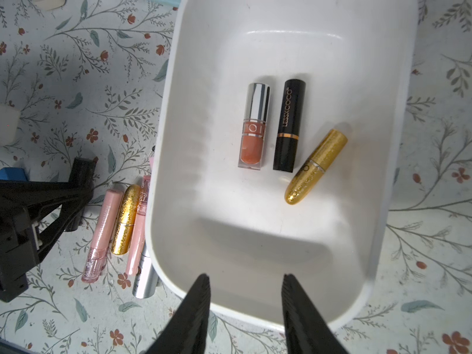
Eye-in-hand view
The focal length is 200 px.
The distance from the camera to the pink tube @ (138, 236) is 0.220 m.
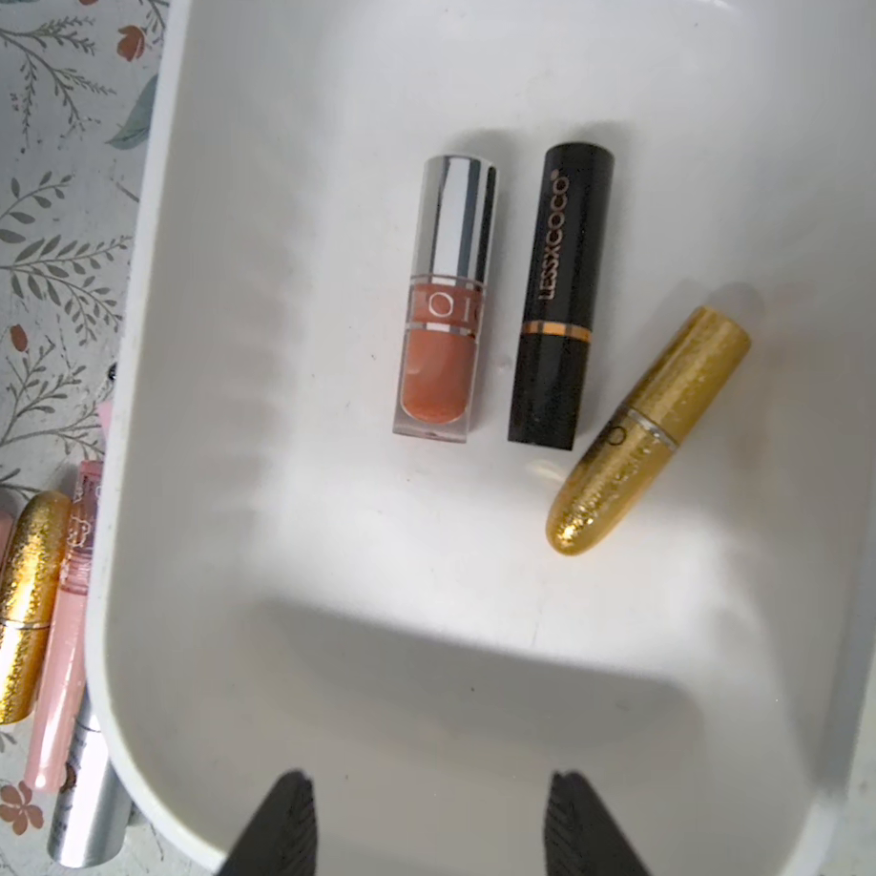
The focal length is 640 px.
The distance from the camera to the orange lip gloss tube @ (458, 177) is 0.183 m.
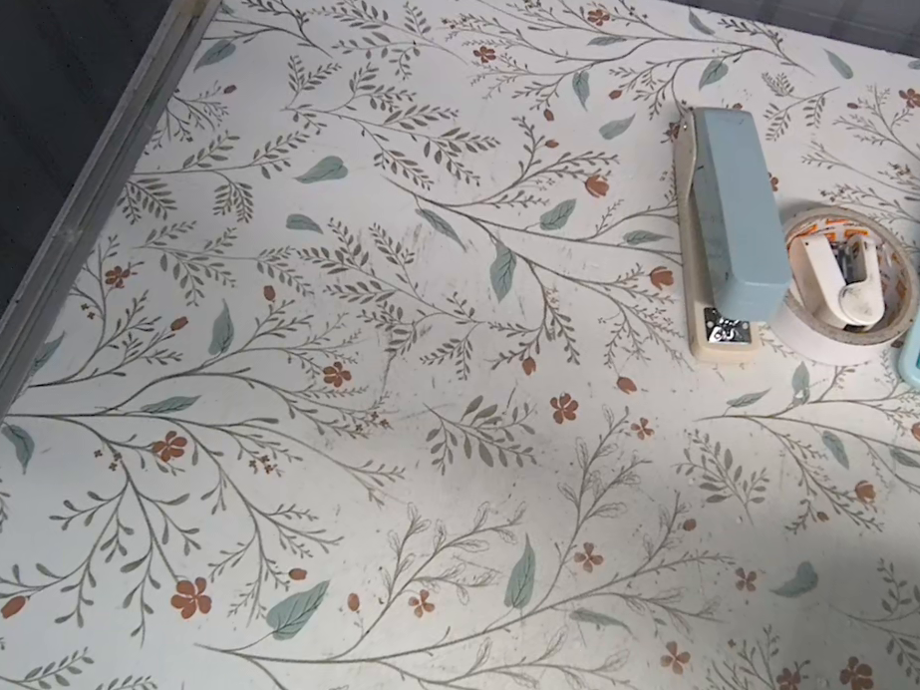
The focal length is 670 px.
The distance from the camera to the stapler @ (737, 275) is 0.340 m.
